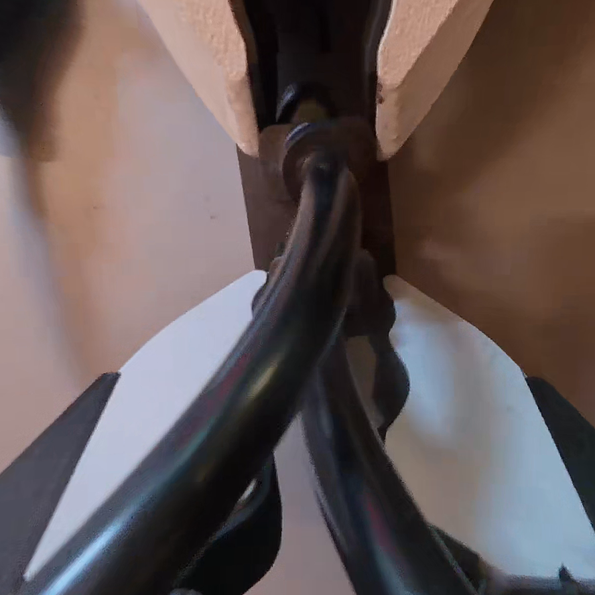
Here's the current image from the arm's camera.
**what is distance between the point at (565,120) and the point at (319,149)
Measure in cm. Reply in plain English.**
In the real scene, the point at (565,120) and the point at (319,149) are separated by 10.6 cm, point to point.

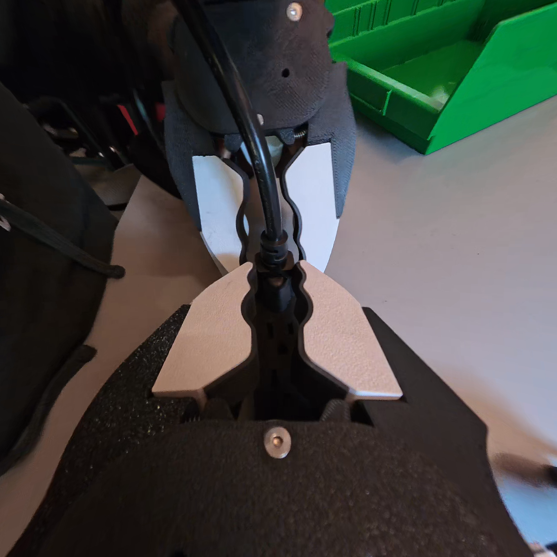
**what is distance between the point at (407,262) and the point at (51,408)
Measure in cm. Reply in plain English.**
In the real scene, the point at (407,262) and the point at (51,408) are separated by 28.8 cm, point to point.

